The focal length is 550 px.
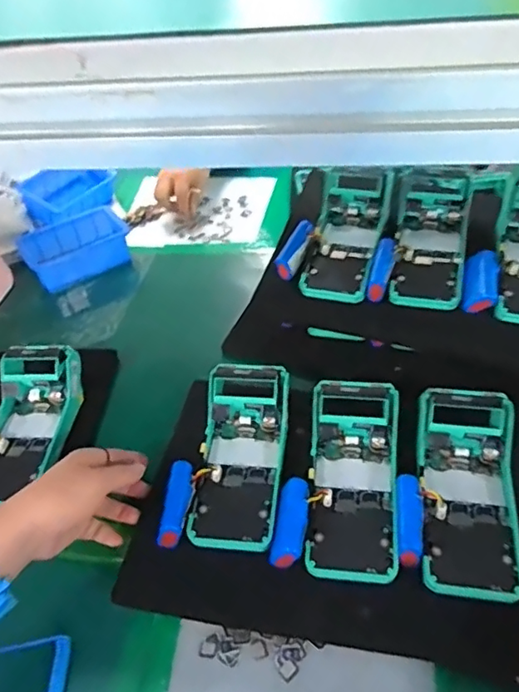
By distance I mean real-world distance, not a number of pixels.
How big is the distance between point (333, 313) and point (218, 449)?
0.219 metres

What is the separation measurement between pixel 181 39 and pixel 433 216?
0.471m

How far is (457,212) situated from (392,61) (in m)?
0.439

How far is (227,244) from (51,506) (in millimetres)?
538

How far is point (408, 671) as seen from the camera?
415 millimetres

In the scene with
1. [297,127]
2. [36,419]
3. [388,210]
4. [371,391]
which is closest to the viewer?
[297,127]

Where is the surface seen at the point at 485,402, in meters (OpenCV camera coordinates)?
(0.199, 0.050, 0.488)

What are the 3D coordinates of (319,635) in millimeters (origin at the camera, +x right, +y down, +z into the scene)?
(47, 226, 432)

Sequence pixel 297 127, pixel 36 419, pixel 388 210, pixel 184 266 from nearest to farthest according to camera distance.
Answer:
pixel 297 127, pixel 36 419, pixel 388 210, pixel 184 266

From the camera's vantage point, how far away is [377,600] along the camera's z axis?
437 mm

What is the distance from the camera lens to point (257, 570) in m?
0.454

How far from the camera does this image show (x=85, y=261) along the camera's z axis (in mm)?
816

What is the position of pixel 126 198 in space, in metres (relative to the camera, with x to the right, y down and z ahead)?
(-0.245, -0.272, 1.021)

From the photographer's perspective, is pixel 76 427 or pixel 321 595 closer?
pixel 321 595

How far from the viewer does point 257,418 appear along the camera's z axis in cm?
53.7

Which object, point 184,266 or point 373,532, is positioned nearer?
point 373,532

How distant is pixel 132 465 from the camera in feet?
1.600

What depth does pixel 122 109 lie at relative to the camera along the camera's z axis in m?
0.257

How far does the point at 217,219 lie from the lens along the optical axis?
917mm

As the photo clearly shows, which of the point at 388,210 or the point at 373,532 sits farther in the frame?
the point at 388,210

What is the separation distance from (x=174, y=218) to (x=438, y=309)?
19.63 inches

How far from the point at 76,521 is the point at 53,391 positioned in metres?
0.195

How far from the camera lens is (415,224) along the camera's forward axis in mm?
660
